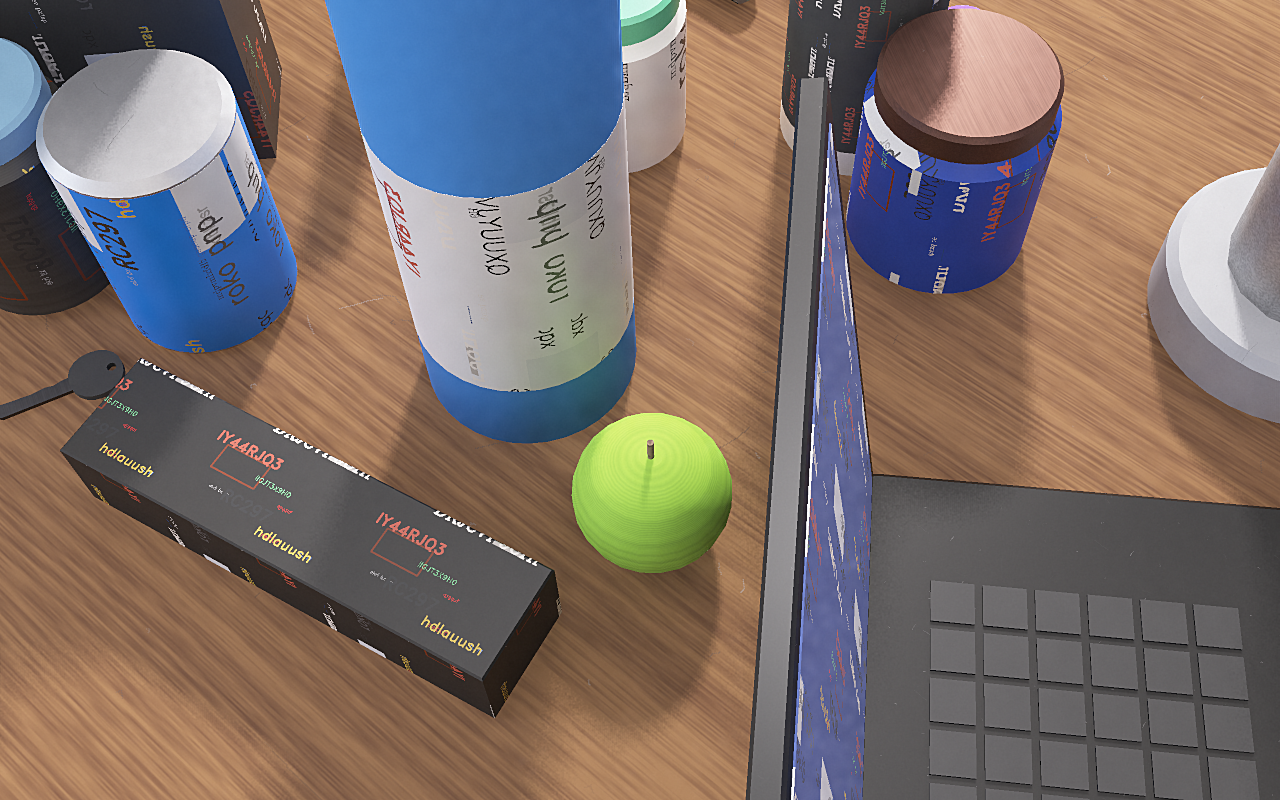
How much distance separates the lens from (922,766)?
0.498 metres

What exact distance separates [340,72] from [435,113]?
0.970 feet

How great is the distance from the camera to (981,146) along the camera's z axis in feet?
1.755

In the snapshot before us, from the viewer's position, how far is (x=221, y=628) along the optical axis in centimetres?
54.4

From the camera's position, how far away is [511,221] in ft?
1.514

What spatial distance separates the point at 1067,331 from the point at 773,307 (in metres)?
0.124

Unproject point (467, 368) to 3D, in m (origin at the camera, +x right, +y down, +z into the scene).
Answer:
(-0.065, -0.012, 0.542)

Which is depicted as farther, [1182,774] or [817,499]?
[1182,774]

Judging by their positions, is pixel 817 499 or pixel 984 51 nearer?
pixel 817 499

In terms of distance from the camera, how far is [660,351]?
60.5 centimetres

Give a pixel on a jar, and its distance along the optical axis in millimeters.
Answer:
[953,149], 538 millimeters

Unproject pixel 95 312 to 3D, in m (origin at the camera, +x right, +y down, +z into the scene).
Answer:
(-0.235, -0.038, 0.622)

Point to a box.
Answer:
[319,534]

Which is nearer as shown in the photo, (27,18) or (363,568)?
(363,568)

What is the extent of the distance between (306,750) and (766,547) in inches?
10.69

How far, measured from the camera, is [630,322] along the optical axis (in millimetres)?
569

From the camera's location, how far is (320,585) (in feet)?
1.672

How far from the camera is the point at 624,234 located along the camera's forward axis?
51.7 centimetres

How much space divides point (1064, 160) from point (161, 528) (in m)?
0.421
